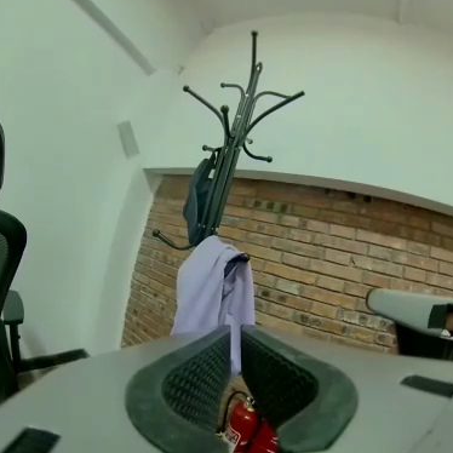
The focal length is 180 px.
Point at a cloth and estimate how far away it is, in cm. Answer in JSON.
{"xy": [212, 299], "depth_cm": 36.4}
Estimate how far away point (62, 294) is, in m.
0.834
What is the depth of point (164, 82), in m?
1.070
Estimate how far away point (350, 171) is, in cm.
62.1
